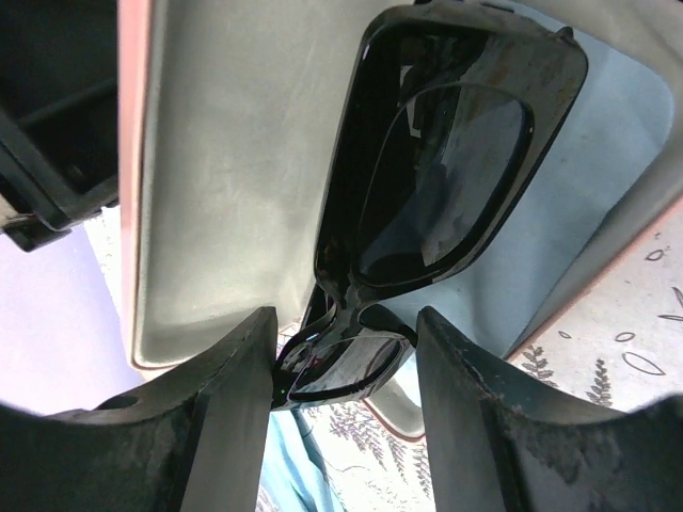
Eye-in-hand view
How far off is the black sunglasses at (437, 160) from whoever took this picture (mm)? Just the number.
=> 111
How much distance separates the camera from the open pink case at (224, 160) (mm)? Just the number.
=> 119
